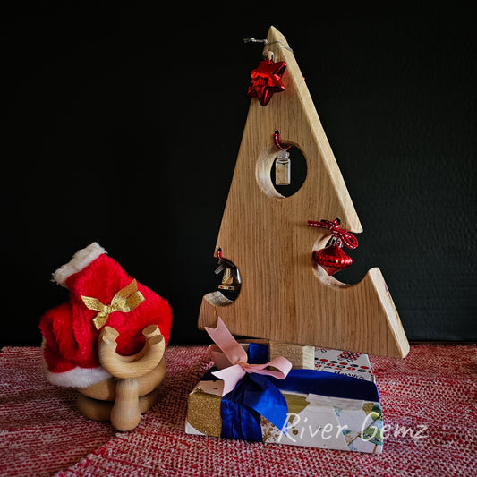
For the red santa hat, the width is 0.112 metres.
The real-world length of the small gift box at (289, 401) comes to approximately 0.159 metres.
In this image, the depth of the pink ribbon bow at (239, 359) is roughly 0.609 metres.
